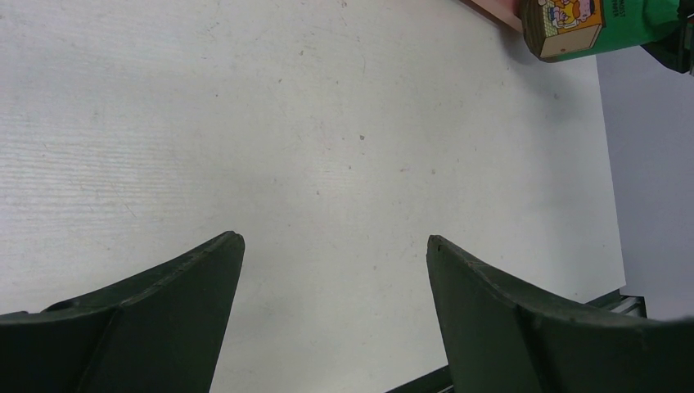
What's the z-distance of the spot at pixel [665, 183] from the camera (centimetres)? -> ~60.3 centimetres
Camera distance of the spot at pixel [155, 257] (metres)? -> ~0.214 metres
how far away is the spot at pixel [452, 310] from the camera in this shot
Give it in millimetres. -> ~112 millimetres
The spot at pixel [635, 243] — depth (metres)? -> ~0.638 metres
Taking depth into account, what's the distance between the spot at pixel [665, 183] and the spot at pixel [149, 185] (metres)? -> ~0.776 metres
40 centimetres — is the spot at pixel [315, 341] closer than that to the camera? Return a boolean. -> True
